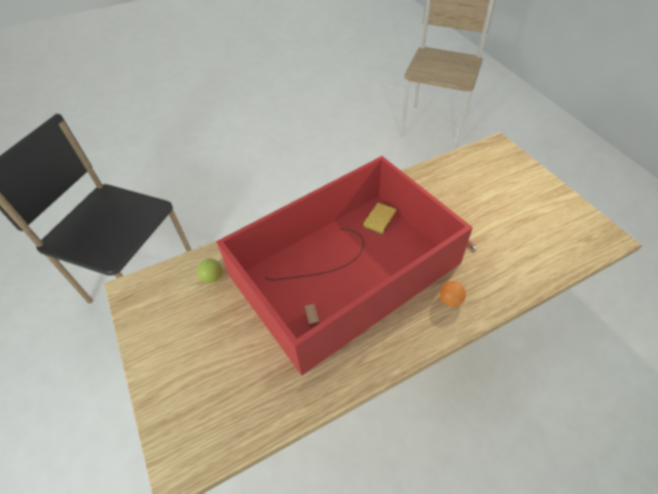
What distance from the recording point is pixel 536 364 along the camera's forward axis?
6.381 ft

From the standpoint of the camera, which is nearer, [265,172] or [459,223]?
[459,223]

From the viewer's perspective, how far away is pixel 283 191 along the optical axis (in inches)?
107.52

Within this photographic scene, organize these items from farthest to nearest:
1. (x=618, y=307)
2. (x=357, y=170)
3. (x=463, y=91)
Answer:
(x=463, y=91), (x=618, y=307), (x=357, y=170)

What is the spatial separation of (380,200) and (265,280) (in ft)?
1.642

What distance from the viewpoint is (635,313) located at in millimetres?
2084

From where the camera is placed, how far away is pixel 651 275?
87.41 inches

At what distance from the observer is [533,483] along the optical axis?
164.7cm

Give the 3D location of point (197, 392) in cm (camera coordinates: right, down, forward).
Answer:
(-33.3, 36.9, 112.2)

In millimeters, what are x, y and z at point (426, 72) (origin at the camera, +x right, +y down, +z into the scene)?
(611, -1100, 2700)

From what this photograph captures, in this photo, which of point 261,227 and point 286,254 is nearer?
point 261,227

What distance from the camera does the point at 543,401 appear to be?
183.9cm

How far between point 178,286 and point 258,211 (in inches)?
52.87

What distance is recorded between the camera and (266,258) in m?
1.378

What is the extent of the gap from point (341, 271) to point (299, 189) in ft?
4.864

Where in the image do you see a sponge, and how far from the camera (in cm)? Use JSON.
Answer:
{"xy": [379, 218], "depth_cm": 143.6}

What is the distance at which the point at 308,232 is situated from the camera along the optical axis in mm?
1422

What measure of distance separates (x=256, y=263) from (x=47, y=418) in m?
1.302
